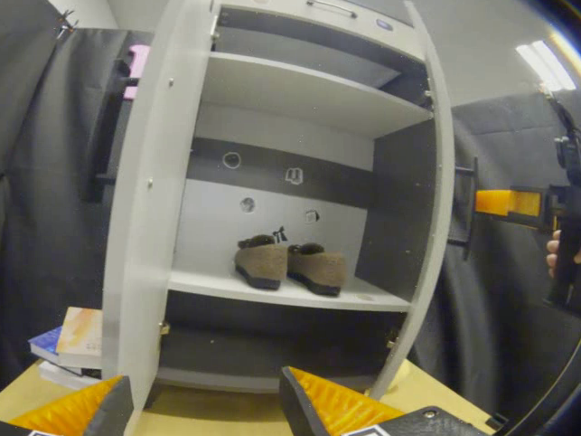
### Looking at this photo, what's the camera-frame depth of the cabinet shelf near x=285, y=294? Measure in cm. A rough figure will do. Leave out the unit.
52

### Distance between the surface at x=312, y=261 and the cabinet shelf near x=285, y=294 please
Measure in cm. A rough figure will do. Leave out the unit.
9

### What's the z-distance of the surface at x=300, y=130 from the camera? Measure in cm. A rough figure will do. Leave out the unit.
77

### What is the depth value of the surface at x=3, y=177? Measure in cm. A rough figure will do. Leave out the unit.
62

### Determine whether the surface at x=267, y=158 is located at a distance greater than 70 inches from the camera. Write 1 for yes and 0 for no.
0

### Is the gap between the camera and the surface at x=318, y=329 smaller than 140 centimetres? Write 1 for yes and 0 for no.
1

